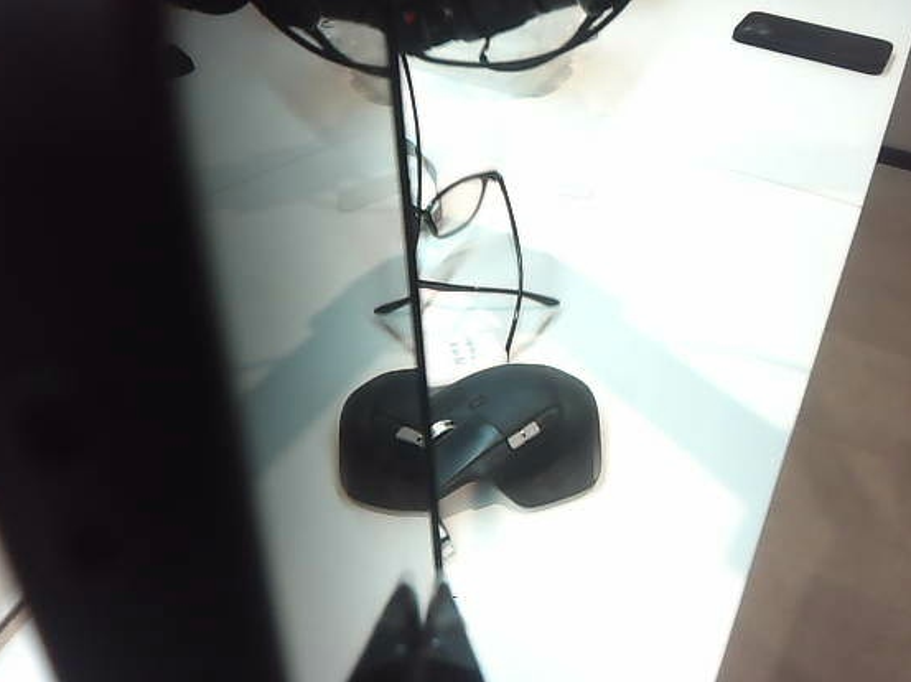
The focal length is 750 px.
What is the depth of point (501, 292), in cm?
51.3
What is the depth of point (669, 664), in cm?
32.9
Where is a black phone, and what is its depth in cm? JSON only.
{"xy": [799, 38], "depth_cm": 85.4}
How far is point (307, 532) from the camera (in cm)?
36.6
